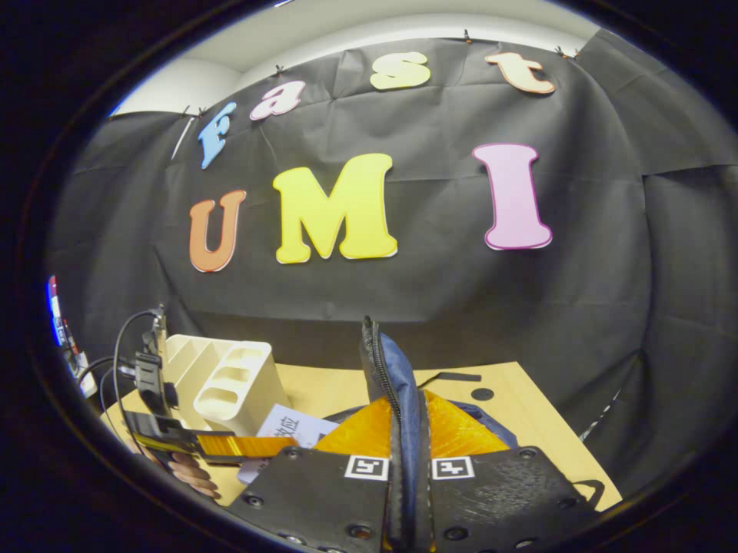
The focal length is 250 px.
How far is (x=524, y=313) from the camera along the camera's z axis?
0.533 meters

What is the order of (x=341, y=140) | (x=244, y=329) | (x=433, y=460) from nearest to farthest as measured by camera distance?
(x=433, y=460) < (x=341, y=140) < (x=244, y=329)

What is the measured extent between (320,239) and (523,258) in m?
0.532

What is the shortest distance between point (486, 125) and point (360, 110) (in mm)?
386

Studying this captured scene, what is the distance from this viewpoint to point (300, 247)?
2.196ft

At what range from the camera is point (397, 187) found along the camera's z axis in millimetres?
595

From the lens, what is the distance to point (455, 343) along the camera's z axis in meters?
0.599

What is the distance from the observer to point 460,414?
0.315 ft

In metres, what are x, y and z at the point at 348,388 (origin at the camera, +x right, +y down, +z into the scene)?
(-0.064, 0.329, 0.578)

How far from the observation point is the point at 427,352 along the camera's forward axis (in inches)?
24.35

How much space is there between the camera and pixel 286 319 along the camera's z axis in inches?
26.70

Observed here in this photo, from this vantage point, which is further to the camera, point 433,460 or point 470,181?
point 470,181

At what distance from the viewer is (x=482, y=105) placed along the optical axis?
492 mm

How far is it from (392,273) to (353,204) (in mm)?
235

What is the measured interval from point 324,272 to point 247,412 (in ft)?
1.468

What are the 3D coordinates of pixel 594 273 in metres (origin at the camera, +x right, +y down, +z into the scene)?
(0.572, -0.016, 0.427)

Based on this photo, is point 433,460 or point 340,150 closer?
point 433,460

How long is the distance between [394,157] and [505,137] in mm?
315

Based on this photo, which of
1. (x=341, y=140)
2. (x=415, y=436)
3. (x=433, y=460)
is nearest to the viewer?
(x=433, y=460)

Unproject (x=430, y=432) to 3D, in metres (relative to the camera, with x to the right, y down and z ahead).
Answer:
(0.023, 0.077, 0.083)

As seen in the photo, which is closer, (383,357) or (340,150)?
(383,357)

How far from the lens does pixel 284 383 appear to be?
604 mm

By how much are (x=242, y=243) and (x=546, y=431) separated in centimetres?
98.2
